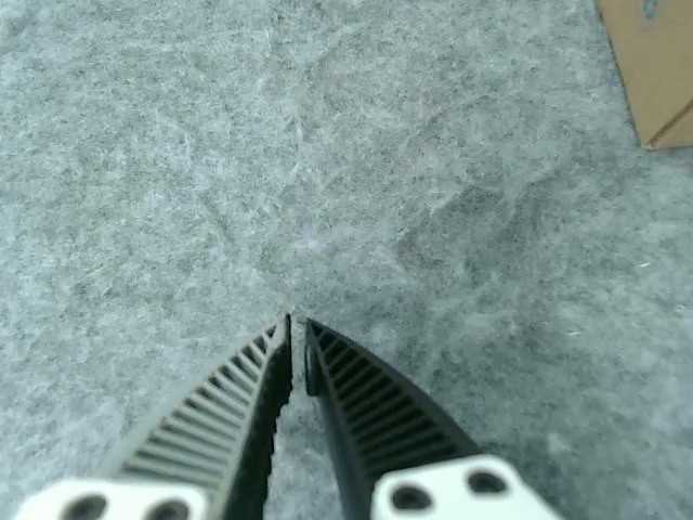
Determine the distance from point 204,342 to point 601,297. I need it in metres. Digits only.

0.124

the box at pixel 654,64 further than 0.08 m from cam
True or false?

true

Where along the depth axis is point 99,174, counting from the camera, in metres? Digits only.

0.172

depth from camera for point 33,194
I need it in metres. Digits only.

0.171

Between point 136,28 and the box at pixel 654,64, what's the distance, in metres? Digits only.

0.184

